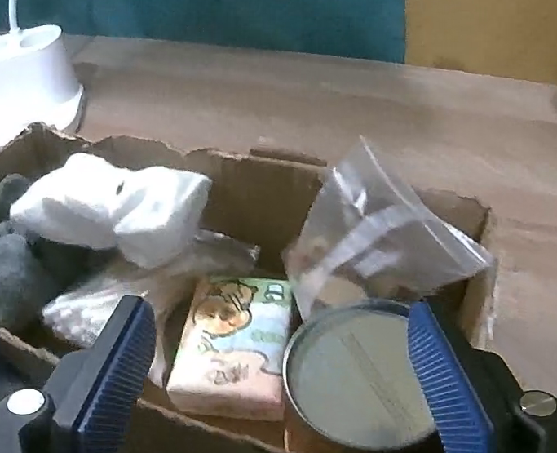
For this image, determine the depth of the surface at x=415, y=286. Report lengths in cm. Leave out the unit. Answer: 17.0
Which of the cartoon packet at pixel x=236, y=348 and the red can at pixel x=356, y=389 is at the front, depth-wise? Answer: red can
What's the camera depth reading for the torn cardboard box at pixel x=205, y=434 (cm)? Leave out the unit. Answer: 13.8
